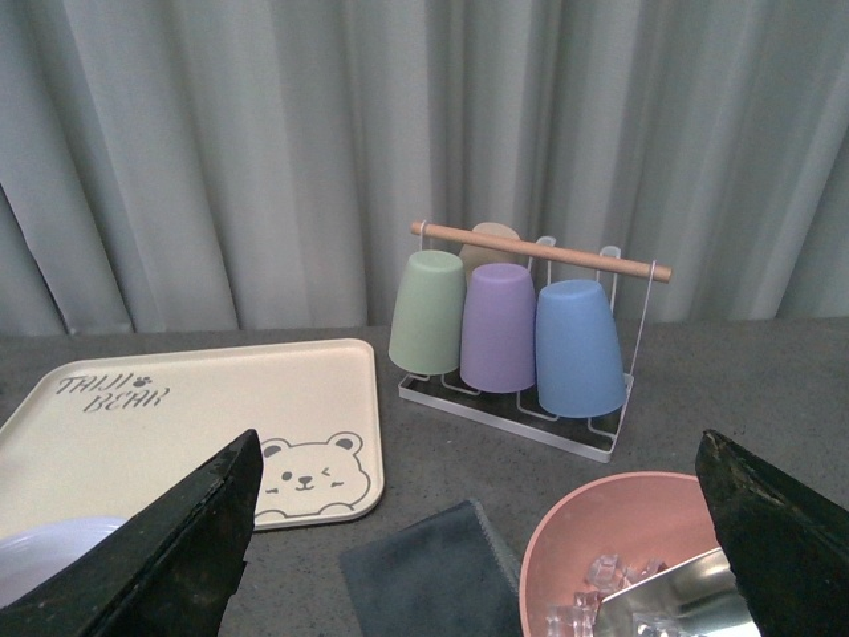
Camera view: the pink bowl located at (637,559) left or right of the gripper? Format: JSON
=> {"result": "right"}
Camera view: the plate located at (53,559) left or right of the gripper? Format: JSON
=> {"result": "left"}
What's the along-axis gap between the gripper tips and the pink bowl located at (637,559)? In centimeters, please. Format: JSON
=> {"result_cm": 16.3}
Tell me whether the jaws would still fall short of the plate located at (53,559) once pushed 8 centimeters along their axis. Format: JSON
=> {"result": true}
